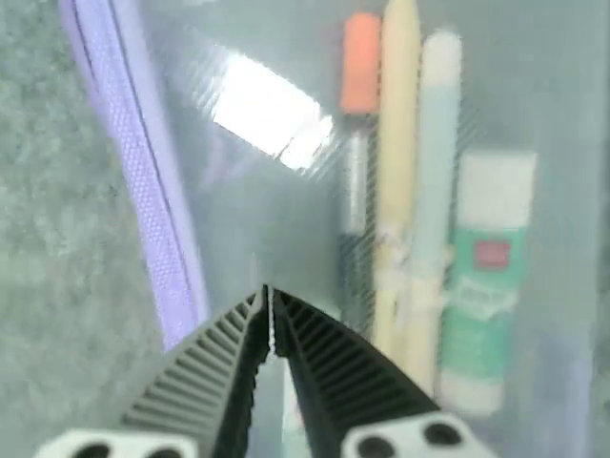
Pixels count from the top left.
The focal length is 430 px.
> How far into the scene is the surface at (25,398), counting from the camera, in m?
0.135 m
> When you look at this picture and think about how far things are from the camera, which would you say is nearer, the surface at (47,374) or the surface at (68,49)?
The surface at (68,49)
> From this vantage point, how far off is the surface at (101,242), in m?
0.124 m
> Which object lies further away from the lens, the surface at (417,408) or the surface at (98,332)?
The surface at (98,332)
